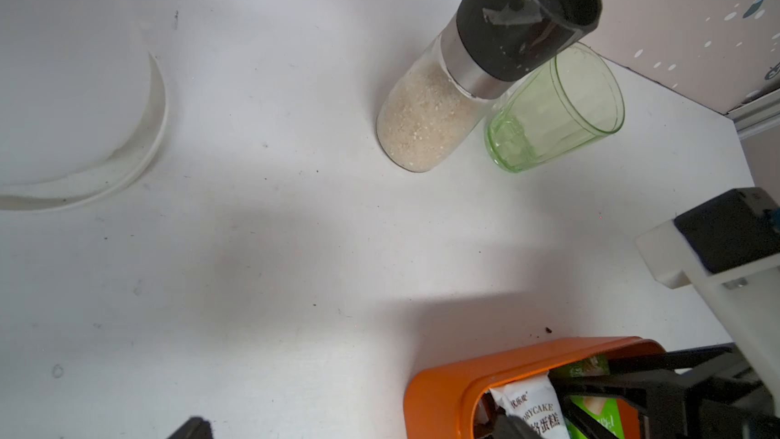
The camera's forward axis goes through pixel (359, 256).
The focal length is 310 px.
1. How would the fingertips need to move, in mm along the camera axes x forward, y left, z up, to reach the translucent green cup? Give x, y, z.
(116, -145, 145)
